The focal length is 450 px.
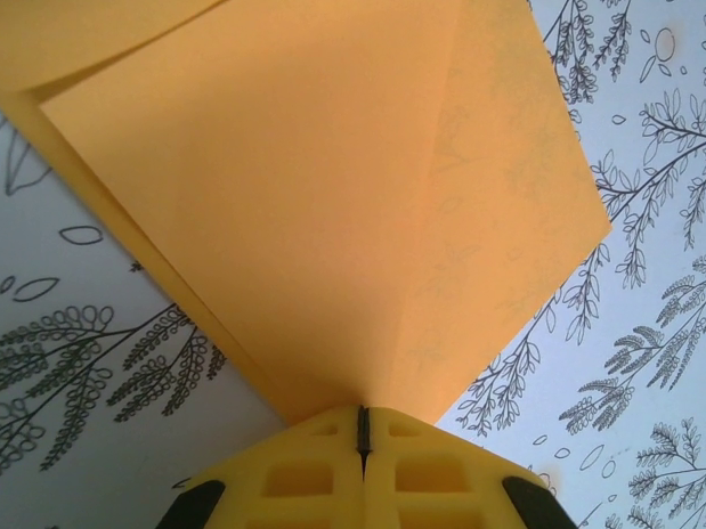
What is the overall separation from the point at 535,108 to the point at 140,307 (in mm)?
96

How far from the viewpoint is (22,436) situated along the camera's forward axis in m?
0.07

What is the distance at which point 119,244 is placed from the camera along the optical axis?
71 mm

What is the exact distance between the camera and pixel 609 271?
127 mm

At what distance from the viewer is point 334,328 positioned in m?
0.09

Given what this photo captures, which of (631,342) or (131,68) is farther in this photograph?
(631,342)

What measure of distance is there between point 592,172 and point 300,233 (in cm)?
8.4

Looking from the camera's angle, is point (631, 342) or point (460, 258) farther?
point (631, 342)

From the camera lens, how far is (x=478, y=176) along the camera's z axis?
101 millimetres

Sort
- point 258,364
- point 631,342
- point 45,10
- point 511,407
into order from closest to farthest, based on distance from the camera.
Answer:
point 45,10
point 258,364
point 511,407
point 631,342

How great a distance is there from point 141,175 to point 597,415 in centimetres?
13.9

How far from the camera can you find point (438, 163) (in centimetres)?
9.5

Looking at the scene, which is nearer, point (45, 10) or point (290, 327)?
point (45, 10)

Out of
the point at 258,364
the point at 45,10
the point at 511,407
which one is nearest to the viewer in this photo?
the point at 45,10

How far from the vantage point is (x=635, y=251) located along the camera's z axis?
0.13m

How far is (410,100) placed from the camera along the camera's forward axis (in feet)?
0.29

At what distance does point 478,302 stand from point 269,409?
54 mm

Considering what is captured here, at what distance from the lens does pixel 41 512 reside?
7.1 cm

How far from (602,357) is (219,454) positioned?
11.1 centimetres

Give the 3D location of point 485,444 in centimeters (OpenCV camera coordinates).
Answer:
(3.4, 4.7, 11.4)

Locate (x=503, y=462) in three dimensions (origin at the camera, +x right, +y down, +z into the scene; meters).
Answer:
(0.023, 0.030, 0.068)

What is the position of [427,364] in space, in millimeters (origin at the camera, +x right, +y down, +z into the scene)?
(17, 23, 102)

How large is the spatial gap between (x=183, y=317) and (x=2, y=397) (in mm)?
28
